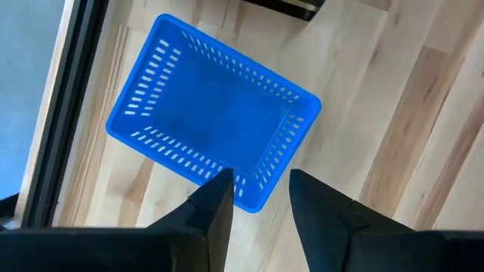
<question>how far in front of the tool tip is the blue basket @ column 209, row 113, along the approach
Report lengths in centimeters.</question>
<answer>15.9 cm</answer>
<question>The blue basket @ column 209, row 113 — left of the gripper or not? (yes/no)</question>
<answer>yes</answer>
